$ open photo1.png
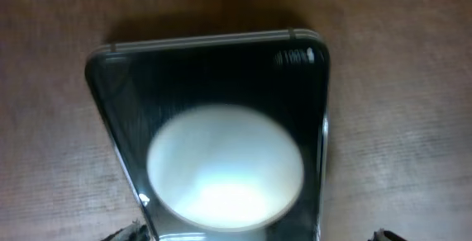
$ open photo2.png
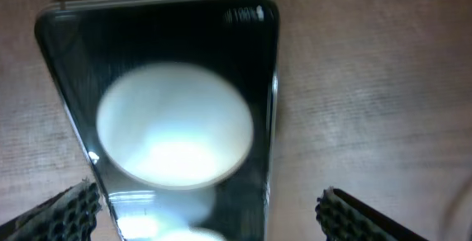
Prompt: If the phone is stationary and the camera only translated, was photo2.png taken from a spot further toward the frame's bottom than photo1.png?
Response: yes

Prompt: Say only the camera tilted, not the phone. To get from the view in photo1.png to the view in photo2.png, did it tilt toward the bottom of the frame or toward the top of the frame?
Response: toward the bottom of the frame

